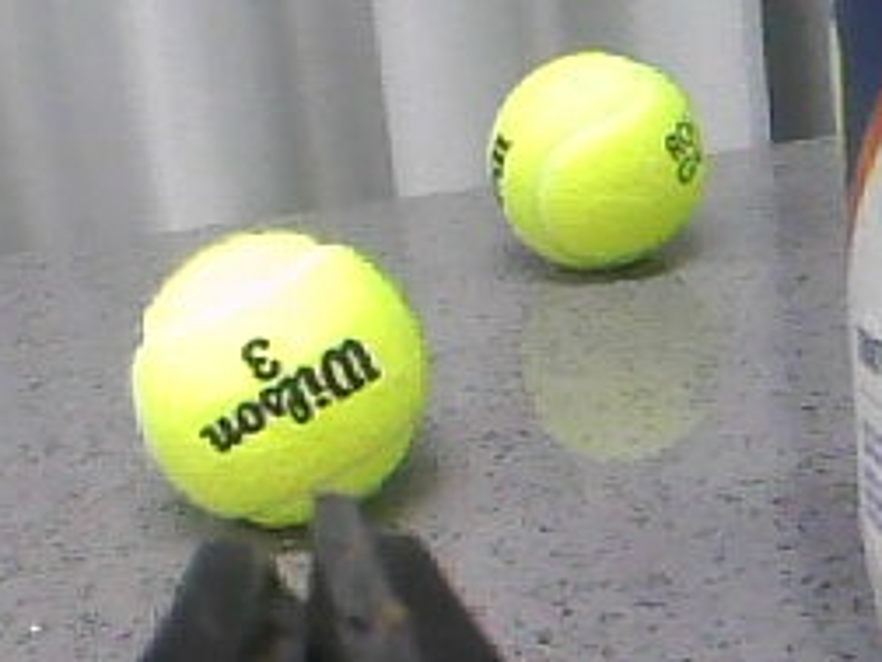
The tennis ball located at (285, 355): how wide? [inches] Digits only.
2.6
